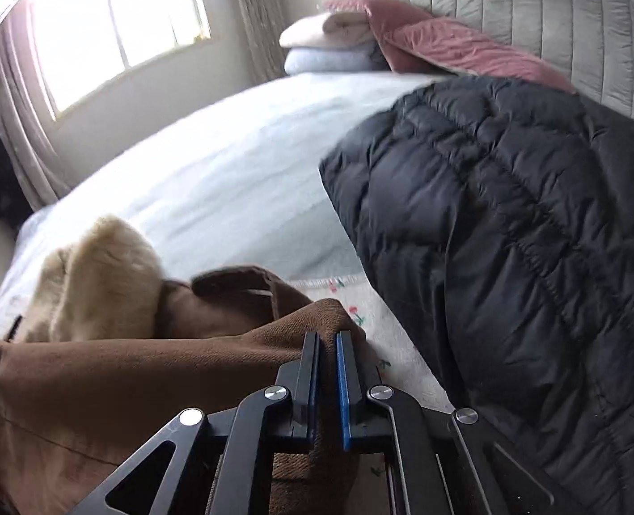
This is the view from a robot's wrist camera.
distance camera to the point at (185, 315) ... 6.8 inches
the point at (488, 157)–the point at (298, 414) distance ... 5.4 inches
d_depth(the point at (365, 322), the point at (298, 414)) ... 3.9 inches
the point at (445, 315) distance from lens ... 4.2 inches
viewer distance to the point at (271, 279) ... 6.0 inches
